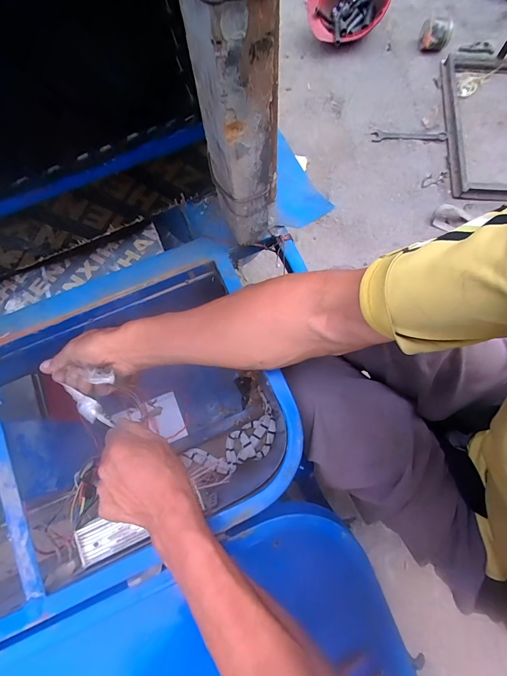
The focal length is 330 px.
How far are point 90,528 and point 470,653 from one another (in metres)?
0.871

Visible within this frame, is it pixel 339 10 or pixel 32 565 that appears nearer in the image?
pixel 32 565

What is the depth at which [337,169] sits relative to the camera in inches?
43.22

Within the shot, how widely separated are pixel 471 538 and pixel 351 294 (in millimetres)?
359

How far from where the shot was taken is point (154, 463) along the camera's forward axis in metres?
0.358

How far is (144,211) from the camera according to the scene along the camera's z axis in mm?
444

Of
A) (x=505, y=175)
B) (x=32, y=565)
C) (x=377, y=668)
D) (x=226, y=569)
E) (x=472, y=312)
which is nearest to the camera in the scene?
(x=472, y=312)

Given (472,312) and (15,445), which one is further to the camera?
(15,445)

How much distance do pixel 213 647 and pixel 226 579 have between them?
5.0 cm

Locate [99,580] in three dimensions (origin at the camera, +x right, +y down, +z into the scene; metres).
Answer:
(-0.169, 0.265, 0.363)

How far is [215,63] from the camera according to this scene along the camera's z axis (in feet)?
0.689

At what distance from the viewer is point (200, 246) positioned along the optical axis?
0.455 m

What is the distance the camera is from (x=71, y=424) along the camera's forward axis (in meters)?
0.528

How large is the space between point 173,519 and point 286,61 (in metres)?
1.444

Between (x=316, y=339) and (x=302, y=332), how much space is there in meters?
0.016

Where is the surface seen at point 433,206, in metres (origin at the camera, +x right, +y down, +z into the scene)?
(0.560, -0.410, 1.036)

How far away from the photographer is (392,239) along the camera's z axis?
1.012m

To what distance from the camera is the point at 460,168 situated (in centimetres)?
107.7

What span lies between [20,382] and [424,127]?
138.4 centimetres

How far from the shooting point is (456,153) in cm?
109.9

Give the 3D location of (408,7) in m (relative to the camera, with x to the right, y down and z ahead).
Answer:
(0.598, -1.276, 1.282)

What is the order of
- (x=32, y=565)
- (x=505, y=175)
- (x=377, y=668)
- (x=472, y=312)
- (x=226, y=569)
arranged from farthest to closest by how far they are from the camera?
(x=505, y=175) → (x=377, y=668) → (x=32, y=565) → (x=226, y=569) → (x=472, y=312)

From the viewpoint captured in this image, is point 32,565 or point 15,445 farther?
point 15,445
